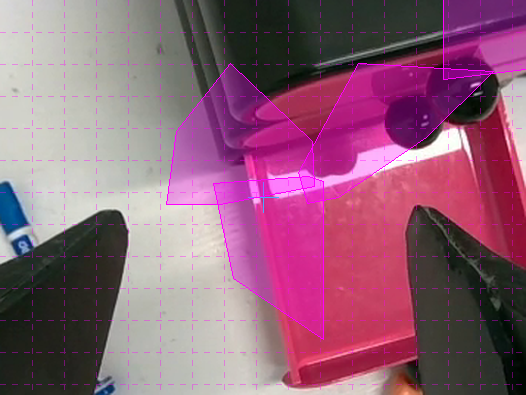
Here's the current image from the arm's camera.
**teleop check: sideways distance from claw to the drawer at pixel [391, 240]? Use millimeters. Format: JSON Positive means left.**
{"left_mm": -81}

